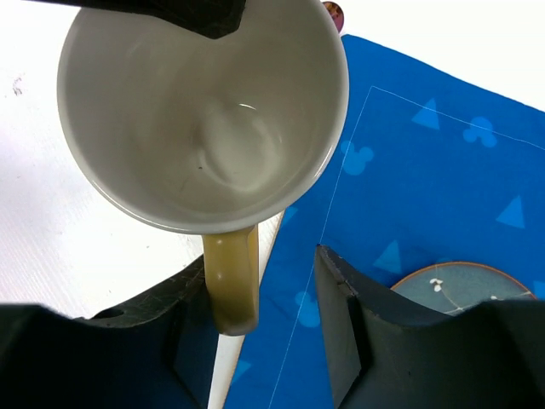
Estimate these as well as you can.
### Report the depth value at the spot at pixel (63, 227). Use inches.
Roughly 12 in.

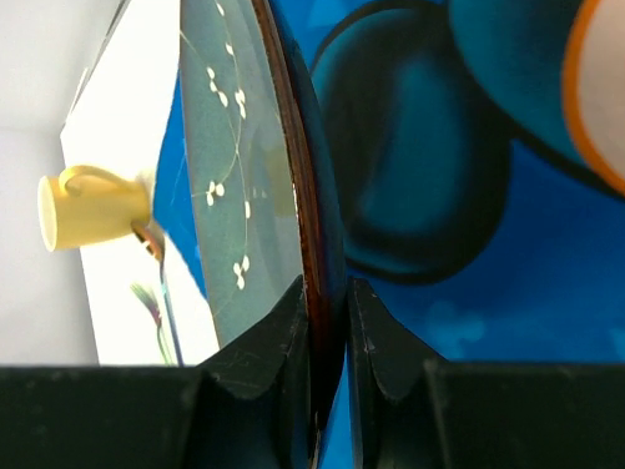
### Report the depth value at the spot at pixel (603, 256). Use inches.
Roughly 7 in.

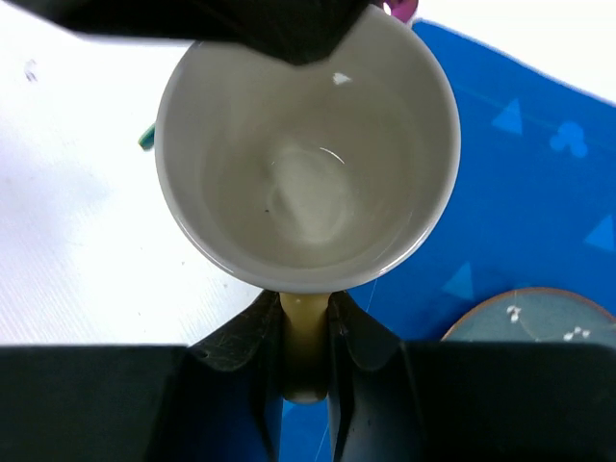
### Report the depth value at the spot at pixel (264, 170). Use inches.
Roughly 6 in.

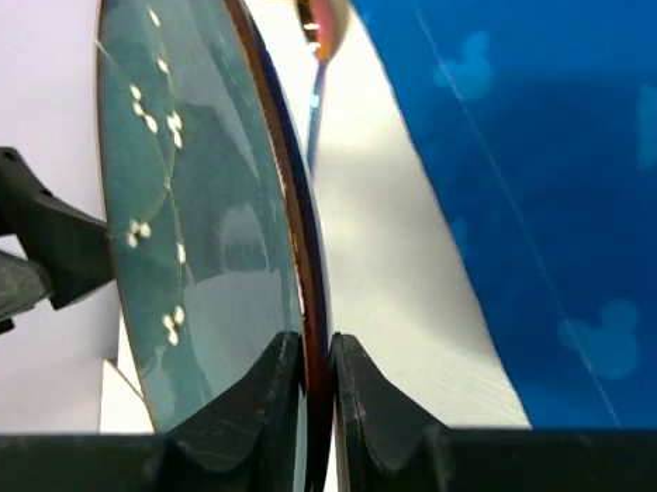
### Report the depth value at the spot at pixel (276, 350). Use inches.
Roughly 5 in.

